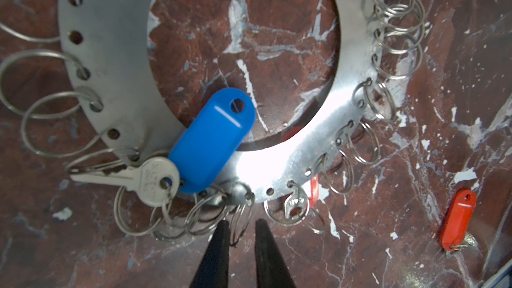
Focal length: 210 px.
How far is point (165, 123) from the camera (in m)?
0.09
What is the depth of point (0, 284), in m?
0.09
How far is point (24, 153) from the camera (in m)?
0.08
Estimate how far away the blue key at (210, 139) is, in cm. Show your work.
True span ≈ 4.5 cm
Endpoints: (182, 179), (244, 93)
Span in the image = sqrt((244 - 182)^2 + (179 - 93)^2) = 106 px
Distance from the camera = focal length * true span / span in the image = 210 * 4.5 / 106 = 8.9 cm
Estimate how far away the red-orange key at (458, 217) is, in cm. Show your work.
True span ≈ 4.9 cm
Endpoints: (447, 250), (468, 189)
Span in the image = sqrt((468 - 447)^2 + (250 - 189)^2) = 65 px
Distance from the camera = focal length * true span / span in the image = 210 * 4.9 / 65 = 15.8 cm
